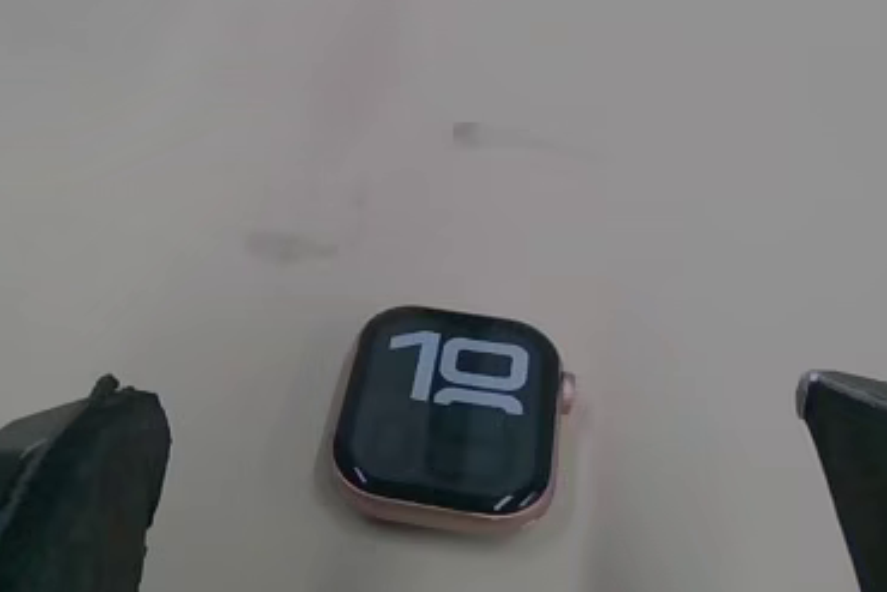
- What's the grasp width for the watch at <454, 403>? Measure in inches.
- 1.3 in
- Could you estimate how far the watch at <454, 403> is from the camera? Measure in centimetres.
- 14.7 cm
